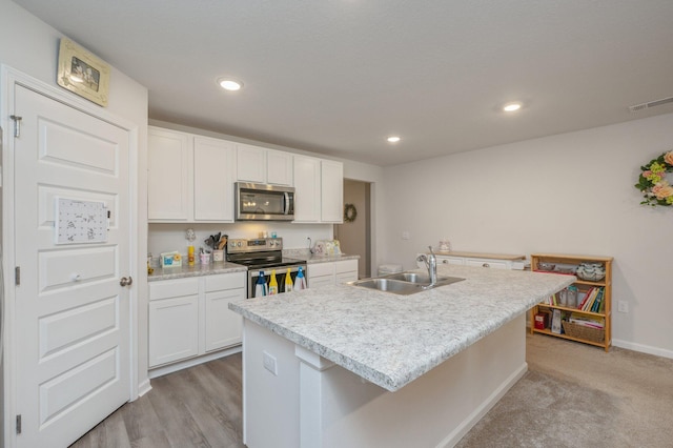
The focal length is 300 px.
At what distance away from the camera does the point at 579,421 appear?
1989 mm

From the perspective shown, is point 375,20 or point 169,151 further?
point 169,151

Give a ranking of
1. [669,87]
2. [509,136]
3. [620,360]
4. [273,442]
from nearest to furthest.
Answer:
[273,442] < [669,87] < [620,360] < [509,136]

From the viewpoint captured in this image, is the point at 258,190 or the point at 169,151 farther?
the point at 258,190

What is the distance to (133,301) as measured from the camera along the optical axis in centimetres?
220

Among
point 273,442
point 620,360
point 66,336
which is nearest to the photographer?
point 273,442

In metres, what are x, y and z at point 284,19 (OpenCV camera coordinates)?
(-0.28, -1.08, 1.59)

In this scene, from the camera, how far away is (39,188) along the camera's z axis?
5.22ft

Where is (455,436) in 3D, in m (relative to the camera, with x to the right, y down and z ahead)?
(0.69, 1.24, 1.75)

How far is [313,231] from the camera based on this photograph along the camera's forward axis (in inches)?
178

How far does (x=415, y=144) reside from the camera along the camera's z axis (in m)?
4.00

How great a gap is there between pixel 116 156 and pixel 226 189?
1.22m

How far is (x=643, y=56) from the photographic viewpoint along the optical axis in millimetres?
1916

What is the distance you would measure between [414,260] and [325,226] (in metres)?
1.60

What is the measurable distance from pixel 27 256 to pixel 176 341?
137cm

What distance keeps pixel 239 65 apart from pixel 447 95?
1638mm

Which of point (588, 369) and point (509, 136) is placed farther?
point (509, 136)

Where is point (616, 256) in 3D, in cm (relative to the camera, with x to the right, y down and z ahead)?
(299, 34, 321)

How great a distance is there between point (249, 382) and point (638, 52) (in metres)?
3.04

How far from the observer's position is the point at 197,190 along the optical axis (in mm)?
3023

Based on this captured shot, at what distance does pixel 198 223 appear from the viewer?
3189 millimetres

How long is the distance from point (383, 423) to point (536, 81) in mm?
2507

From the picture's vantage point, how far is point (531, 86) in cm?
233
